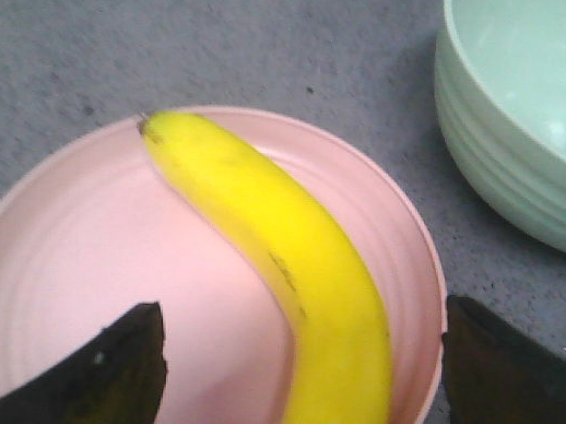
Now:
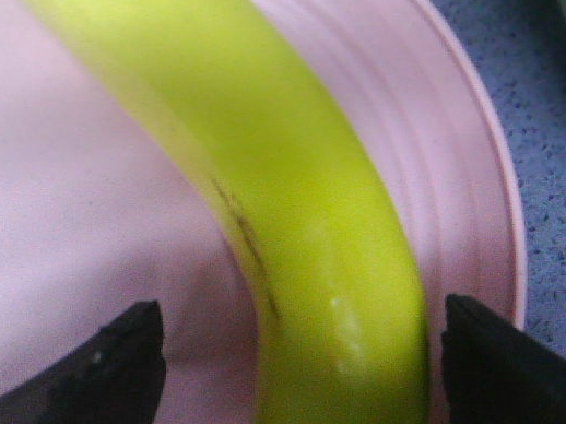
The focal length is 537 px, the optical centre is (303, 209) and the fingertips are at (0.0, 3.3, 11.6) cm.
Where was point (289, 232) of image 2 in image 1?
[309, 267]
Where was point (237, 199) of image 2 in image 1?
[282, 259]
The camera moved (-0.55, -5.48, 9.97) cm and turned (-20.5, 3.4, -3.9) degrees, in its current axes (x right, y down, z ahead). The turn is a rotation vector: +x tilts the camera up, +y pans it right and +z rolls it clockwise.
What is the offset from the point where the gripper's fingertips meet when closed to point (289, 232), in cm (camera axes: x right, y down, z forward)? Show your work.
Same point in image 1: (309, 267)
Lens distortion: small
Corrected for the turn = (309, 267) rotated by (20.5, -3.4, 3.9) degrees = (279, 71)
Parallax in y = 71 - 232 = -161 px
Pixels from centre = 71 - 209 = -138 px
Depth = (focal length * move down - pixels from centre * move ahead) / parallax = (537 * (-5.48) - (-138) * 9.97) / (-161) = (-2942.76 - (-1375.86)) / (-161) = -1566.9 / (-161) = 9.7 cm
Right of the camera = (x - centre x) * depth / focal length = (289 - 303) * 9.7 / 537 = -0.3 cm
Down from the camera = (y - centre y) * depth / focal length = (232 - 209) * 9.7 / 537 = 0.4 cm
From the fingertips = (right, down, depth) - fingertips = (-0.3, 0.4, 9.7) - (0.0, 3.3, 11.6) = (-0.3, -2.9, -1.9) cm
Would the fingertips close on that exact spot? no
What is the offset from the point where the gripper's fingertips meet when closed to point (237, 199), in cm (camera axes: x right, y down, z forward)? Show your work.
Same point in image 1: (282, 259)
Lens distortion: small
Corrected for the turn = (282, 259) rotated by (20.5, -3.4, 3.9) degrees = (252, 60)
Parallax in y = 60 - 199 = -139 px
Pixels from centre = 60 - 209 = -149 px
Depth = (focal length * move down - pixels from centre * move ahead) / parallax = (537 * (-5.48) - (-149) * 9.97) / (-139) = (-2942.76 - (-1485.53)) / (-139) = -1457.23 / (-139) = 10.5 cm
Right of the camera = (x - centre x) * depth / focal length = (237 - 303) * 10.5 / 537 = -1.3 cm
Down from the camera = (y - centre y) * depth / focal length = (199 - 209) * 10.5 / 537 = -0.2 cm
From the fingertips = (right, down, depth) - fingertips = (-1.3, -0.2, 10.5) - (0.0, 3.3, 11.6) = (-1.3, -3.5, -1.1) cm
Would the fingertips close on that exact spot? no
